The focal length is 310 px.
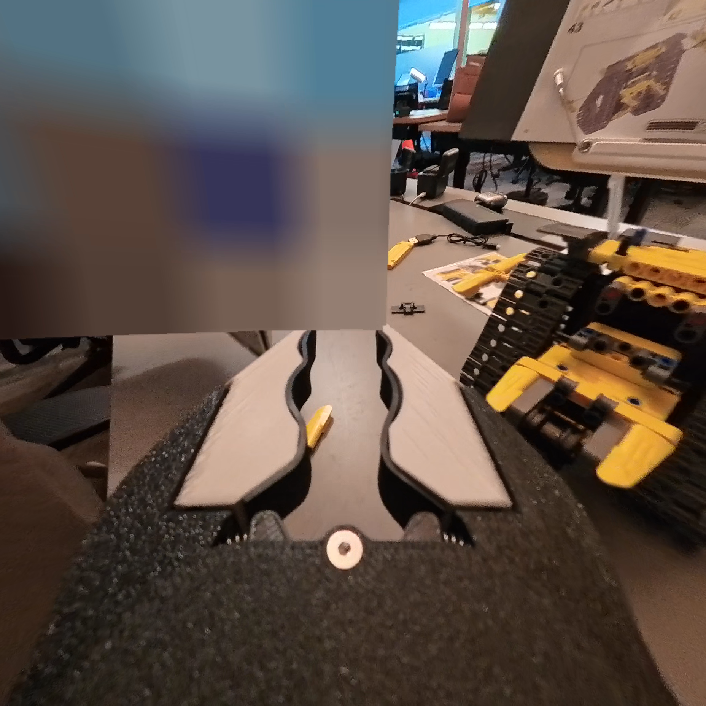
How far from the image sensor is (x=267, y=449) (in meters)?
0.07

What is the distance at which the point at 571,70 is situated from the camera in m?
0.31

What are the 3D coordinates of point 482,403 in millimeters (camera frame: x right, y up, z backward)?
(38, -14, -89)

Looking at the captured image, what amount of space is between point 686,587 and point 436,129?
94.97 inches

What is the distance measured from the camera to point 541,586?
0.166 feet

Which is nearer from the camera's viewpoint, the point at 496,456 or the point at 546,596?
the point at 546,596

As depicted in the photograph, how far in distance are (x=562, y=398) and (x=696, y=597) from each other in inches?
4.35

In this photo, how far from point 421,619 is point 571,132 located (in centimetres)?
43.4

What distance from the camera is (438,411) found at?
8.6cm

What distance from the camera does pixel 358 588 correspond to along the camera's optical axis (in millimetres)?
48

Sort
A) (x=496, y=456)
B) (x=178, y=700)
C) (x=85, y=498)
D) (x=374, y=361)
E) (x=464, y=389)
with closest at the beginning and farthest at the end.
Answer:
(x=178, y=700) → (x=496, y=456) → (x=464, y=389) → (x=85, y=498) → (x=374, y=361)

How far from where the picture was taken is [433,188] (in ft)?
2.27

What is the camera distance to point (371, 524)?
180 millimetres

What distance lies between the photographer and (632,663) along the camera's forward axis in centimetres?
4.3

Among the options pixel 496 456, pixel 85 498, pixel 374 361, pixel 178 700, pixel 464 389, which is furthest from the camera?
pixel 374 361

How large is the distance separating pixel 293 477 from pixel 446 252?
1.553 feet

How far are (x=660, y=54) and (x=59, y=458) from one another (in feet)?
1.91

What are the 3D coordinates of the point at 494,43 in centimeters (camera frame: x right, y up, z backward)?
(17.1, 37.1, -37.1)

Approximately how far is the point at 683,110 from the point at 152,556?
1.414 feet

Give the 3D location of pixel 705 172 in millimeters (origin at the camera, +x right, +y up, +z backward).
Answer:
(286, 147, -250)

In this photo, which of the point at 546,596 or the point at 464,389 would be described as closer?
the point at 546,596

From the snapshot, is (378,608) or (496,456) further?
(496,456)

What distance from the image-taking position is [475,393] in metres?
0.09
